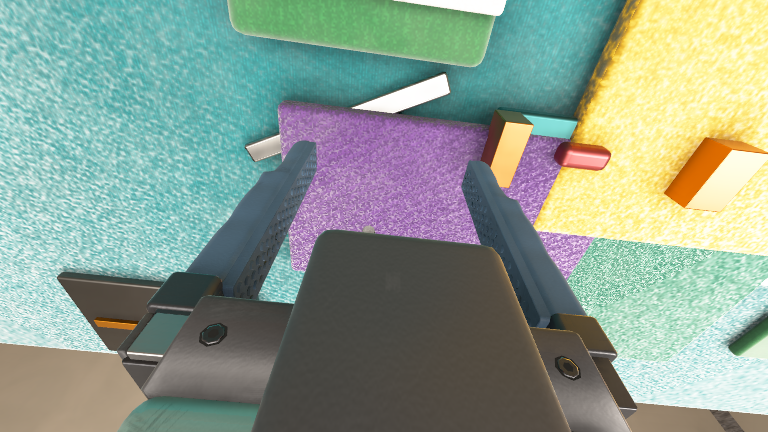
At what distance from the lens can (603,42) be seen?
21.7cm

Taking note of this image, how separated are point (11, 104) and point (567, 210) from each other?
488 mm

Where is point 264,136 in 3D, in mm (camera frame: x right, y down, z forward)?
(-104, -69, 267)

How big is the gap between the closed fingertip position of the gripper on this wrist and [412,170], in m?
0.09

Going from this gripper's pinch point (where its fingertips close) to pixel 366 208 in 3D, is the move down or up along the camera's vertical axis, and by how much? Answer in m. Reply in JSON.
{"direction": "down", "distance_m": 0.021}

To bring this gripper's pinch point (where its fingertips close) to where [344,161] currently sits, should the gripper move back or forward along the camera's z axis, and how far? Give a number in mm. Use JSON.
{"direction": "forward", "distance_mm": 89}

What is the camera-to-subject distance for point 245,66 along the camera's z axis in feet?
0.77

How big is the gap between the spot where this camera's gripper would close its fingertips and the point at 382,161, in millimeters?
89

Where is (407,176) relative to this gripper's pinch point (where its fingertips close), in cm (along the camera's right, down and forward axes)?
(1.6, -0.6, 9.4)

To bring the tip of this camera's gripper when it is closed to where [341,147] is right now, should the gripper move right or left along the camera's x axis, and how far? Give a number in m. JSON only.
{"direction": "left", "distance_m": 0.038}

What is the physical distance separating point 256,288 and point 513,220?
0.09 m

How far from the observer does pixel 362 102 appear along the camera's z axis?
24.1cm

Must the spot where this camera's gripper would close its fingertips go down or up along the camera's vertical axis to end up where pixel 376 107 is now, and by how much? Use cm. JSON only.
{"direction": "up", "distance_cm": 5.8}

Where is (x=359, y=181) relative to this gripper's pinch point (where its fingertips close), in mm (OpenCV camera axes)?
(-25, -2, 99)

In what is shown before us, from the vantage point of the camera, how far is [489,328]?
1.50 inches

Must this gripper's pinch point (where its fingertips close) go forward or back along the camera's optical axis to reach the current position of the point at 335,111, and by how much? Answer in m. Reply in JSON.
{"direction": "forward", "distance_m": 0.067}

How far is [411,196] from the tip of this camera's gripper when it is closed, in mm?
108

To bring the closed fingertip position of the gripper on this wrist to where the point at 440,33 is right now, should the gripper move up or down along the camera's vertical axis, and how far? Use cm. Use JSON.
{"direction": "up", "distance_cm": 8.8}

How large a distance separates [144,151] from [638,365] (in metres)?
0.68

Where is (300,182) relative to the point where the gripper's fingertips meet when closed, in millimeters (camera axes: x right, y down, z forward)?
(-41, 13, -32)
